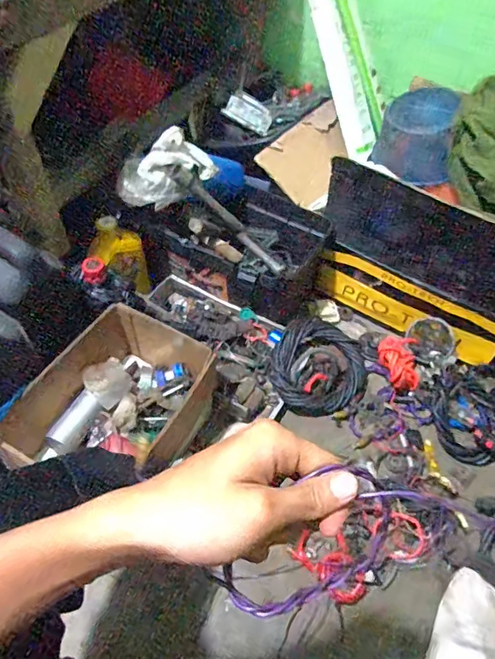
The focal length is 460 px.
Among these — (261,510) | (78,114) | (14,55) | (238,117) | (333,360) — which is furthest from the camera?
(238,117)

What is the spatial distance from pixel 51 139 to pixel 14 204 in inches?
4.38

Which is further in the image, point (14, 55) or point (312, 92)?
point (312, 92)

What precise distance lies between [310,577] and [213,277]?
54.0cm

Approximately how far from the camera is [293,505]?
0.233m

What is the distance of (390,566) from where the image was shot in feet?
2.271

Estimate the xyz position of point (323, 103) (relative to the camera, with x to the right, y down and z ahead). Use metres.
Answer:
(0.168, -0.503, 1.023)

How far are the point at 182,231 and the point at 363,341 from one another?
0.422 meters

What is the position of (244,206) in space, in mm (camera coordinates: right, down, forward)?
(-6, -247, 922)

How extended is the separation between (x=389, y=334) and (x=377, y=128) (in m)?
0.426

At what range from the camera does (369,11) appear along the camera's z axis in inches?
36.15

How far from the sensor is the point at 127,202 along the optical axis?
799mm

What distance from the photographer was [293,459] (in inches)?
9.81

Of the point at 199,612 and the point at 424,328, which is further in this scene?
the point at 424,328

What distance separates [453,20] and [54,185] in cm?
82.1

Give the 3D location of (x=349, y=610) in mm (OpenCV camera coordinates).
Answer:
(144, 399, 653)

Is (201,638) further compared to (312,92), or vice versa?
(312,92)

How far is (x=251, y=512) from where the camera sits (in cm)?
22.4

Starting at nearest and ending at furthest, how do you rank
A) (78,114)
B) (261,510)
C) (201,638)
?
(261,510) < (201,638) < (78,114)

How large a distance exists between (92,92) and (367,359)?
2.233ft

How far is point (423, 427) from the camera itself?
835 millimetres

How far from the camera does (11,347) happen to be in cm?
66.6

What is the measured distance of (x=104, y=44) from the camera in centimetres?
69.4
